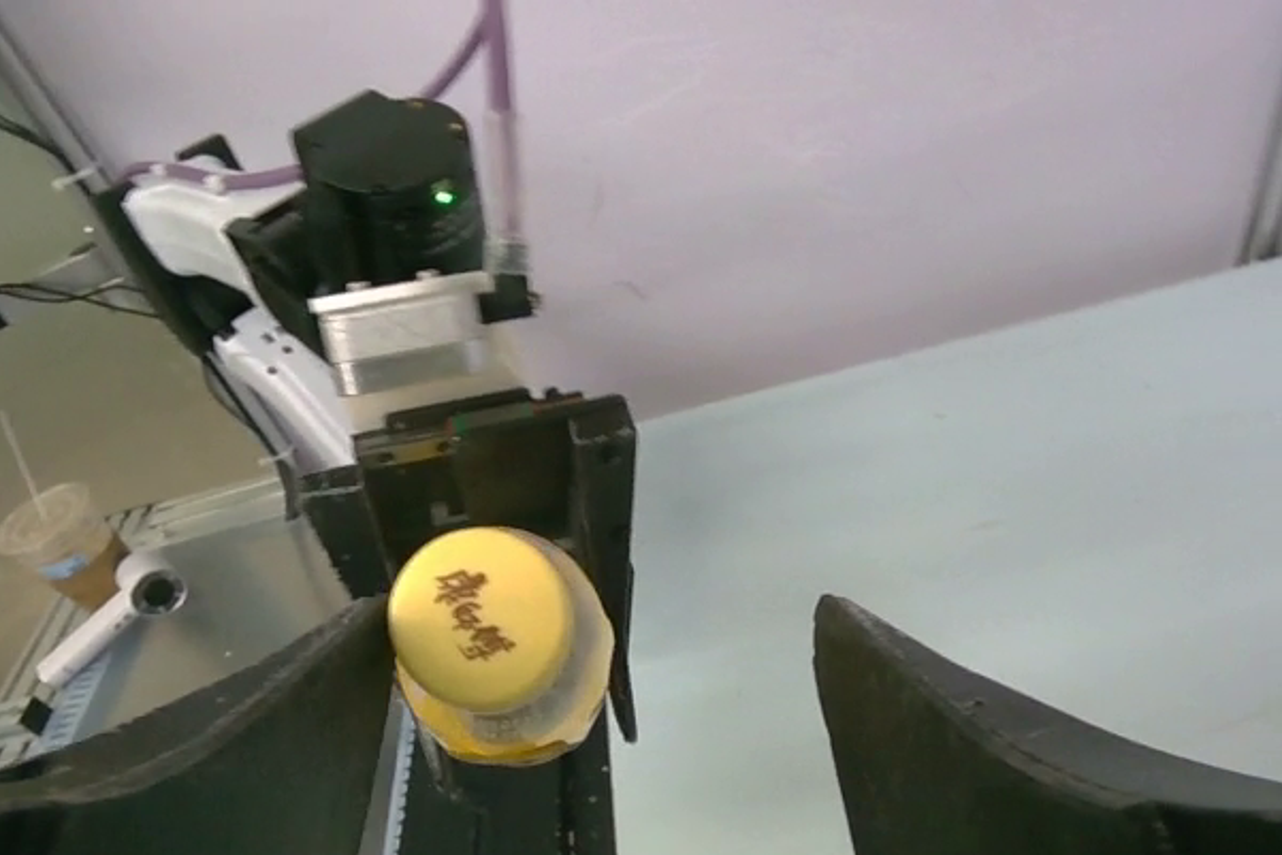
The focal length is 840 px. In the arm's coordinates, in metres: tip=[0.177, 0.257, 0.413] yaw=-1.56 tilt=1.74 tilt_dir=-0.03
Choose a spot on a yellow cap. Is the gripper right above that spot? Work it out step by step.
Yellow cap: pixel (481, 608)
Where the gripper would land: below the picture
Error right in the picture ≈ -0.020 m
Error up in the picture ≈ -0.004 m
Picture right, in the arm's axes = (cos(yaw), sin(yaw)) = (cos(-1.56), sin(-1.56)) = (0.011, -1.000)
Picture up, in the arm's axes = (-sin(yaw), cos(yaw)) = (1.000, 0.011)
Move = error right × picture right + error up × picture up = -0.020 × (0.011, -1.000) + (-0.004) × (1.000, 0.011) = (-0.004, 0.020) m
New position = tip + move = (0.177, 0.257) + (-0.004, 0.020) = (0.173, 0.277) m
Distance to move = √((-0.004)² + 0.020²) = 0.02040 m
Lined up (within 0.02 m)? 0.02040 ≥ 0.02, so no
